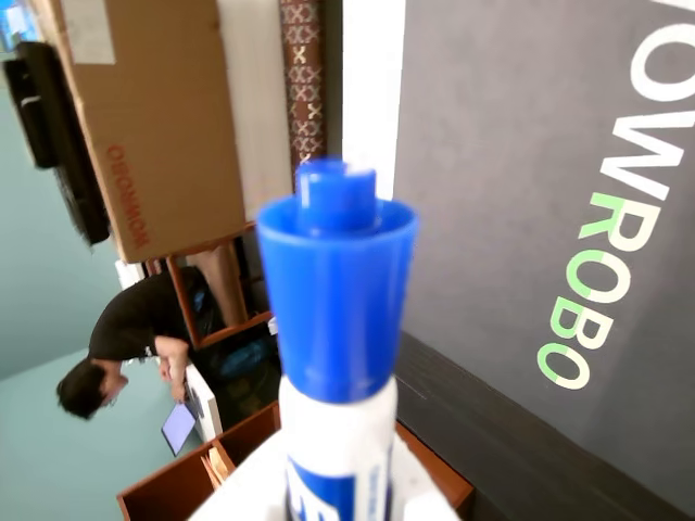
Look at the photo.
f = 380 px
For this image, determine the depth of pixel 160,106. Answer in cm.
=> 57.0 cm
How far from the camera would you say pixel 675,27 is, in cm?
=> 19.4 cm
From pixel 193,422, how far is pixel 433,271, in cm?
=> 187.7 cm
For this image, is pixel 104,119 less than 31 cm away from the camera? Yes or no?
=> No
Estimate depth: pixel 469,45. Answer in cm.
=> 28.4 cm
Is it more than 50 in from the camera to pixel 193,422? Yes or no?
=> Yes
